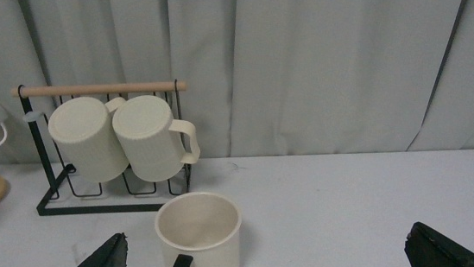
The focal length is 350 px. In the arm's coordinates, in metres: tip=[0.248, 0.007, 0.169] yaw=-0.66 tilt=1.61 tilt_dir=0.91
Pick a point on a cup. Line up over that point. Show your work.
Cup: at (199, 223)
Spot straight below the gripper: below the image
Error right in the image ≈ -0.049 m
Error up in the image ≈ 0.270 m
Image right, in the arm's axes = (cos(yaw), sin(yaw)) = (cos(-0.66), sin(-0.66)) = (0.790, -0.613)
Image up, in the arm's axes = (-sin(yaw), cos(yaw)) = (0.613, 0.790)
Move = error right * image right + error up * image up = -0.049 * (0.790, -0.613) + 0.270 * (0.613, 0.790) = (0.127, 0.243) m
Goal = tip + move = (0.248, 0.007) + (0.127, 0.243) = (0.375, 0.250) m
Length of the move = sqrt(0.127^2 + 0.243^2) = 0.274 m
Lined up before moving (within 0.02 m)? 0.274 >= 0.02, so no
